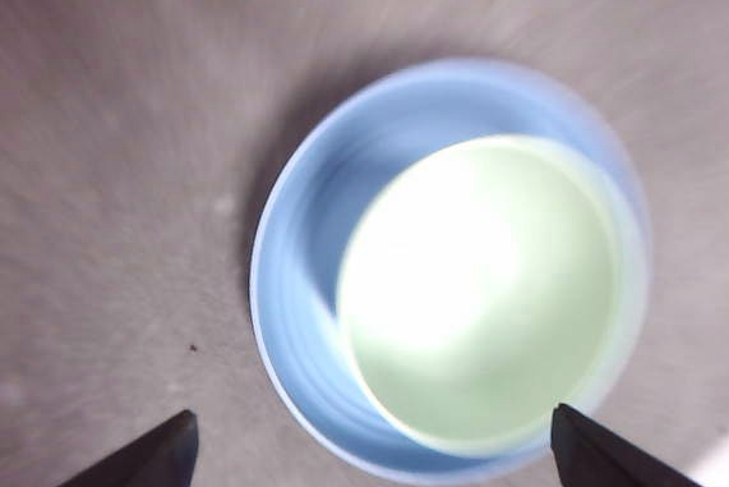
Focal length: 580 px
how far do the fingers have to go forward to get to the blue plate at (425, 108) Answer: Roughly 7 in.
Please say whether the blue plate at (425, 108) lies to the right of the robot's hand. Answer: Yes.
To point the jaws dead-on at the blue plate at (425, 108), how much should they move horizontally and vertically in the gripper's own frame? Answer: Right by 1 in and up by 2 in.
